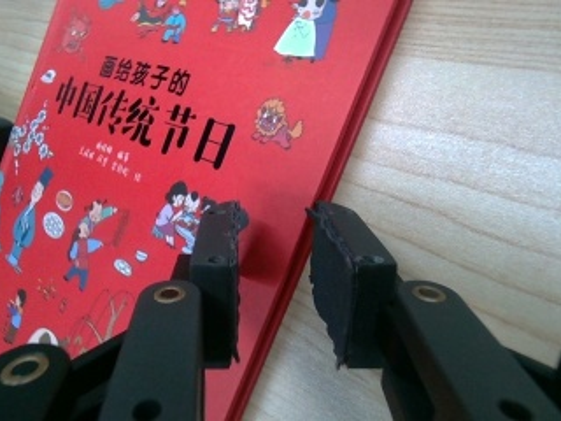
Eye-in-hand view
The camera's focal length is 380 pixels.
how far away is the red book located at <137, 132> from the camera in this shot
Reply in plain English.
I'd say 0.148 metres.

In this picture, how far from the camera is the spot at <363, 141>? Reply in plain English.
About 0.112 metres from the camera.

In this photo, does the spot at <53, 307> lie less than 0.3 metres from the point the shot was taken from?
yep

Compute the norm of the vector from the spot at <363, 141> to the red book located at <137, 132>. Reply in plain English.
Roughly 0.090 metres in a straight line.

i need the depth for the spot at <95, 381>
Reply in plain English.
That's 0.060 metres.

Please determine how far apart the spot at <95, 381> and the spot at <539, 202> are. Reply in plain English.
Best guess: 0.098 metres.

